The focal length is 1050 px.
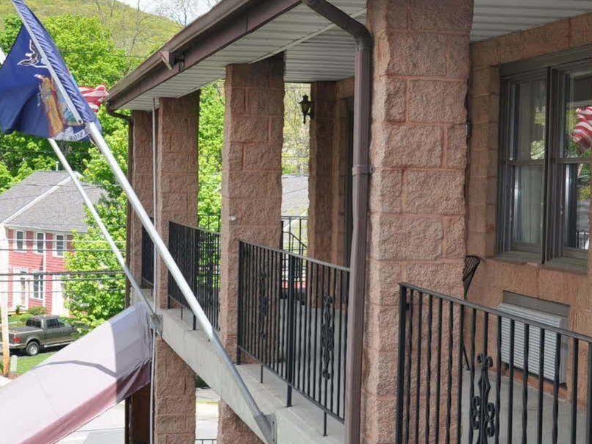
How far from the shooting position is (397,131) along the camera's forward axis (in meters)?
4.99

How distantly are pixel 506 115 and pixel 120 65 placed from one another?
5122 centimetres

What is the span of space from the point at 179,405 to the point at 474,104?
525 centimetres

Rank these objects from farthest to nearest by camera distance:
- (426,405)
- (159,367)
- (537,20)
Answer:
1. (159,367)
2. (537,20)
3. (426,405)

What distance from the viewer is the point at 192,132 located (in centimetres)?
1190

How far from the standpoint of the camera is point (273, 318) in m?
8.14

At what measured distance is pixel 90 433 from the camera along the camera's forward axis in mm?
28864

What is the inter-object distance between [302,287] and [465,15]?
399 centimetres

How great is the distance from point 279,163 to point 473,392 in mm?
4406

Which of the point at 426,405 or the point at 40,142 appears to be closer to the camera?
the point at 426,405

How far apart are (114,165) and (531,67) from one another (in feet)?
11.9

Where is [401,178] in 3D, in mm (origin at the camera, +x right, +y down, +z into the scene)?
(499, -204, 5038)

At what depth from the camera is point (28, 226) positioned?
47098 mm

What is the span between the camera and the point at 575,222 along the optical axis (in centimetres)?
857

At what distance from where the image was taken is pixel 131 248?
1442 cm

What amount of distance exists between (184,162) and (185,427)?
10.6 feet

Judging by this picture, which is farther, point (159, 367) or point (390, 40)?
point (159, 367)

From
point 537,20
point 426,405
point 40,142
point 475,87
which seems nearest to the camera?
point 426,405

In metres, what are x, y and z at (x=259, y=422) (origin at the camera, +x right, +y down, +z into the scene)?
(-0.26, 1.39, 7.31)

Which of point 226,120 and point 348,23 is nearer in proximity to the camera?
point 348,23

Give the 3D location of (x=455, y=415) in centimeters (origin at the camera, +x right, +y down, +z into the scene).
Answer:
(74, 90, 497)

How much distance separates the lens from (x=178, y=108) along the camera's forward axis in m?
11.9

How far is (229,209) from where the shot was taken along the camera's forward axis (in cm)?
855
